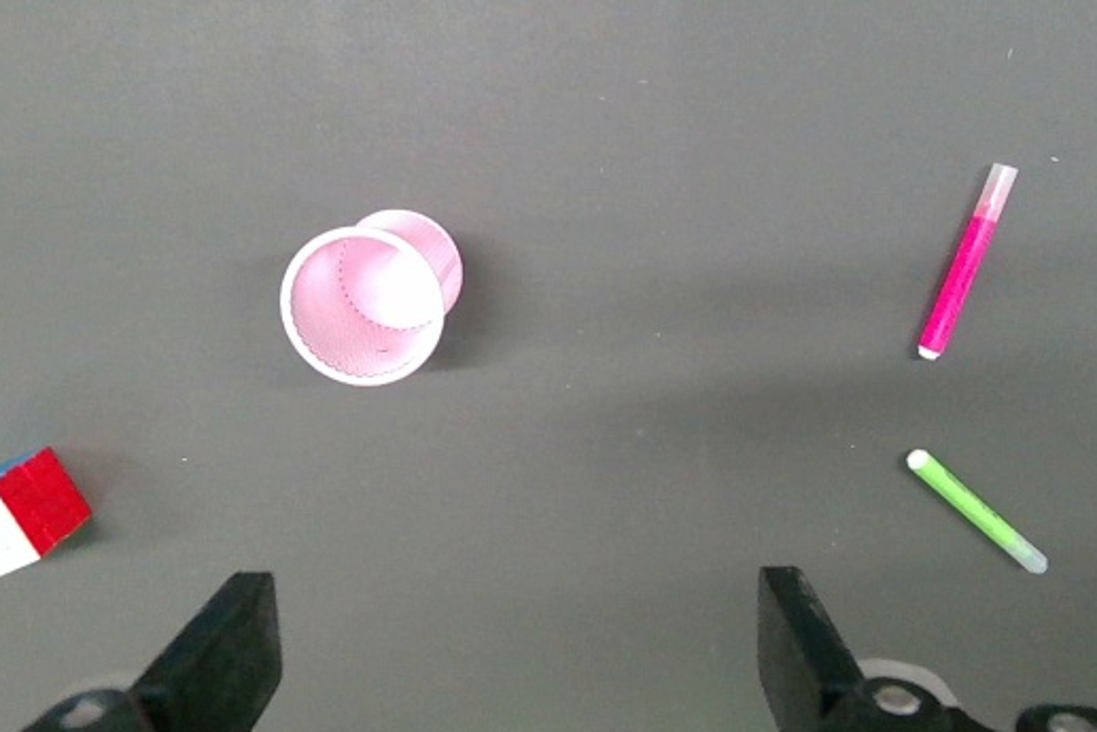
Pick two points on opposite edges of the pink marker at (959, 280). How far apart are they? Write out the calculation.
Real span ≈ 13.1 cm
Endpoints: (927, 357), (1007, 167)
Span in the image = √((1007 - 927)² + (357 - 167)²) = 206 px
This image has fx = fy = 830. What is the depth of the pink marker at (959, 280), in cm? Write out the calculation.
Distance = focal length · real span / span in the image = 830 · 13.1 / 206 = 52.8 cm
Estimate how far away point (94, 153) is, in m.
0.530
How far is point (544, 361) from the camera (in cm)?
55.9
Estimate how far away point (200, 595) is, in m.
0.610
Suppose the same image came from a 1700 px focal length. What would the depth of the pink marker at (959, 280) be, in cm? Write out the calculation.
Distance = focal length · real span / span in the image = 1700 · 13.1 / 206 = 108.1 cm
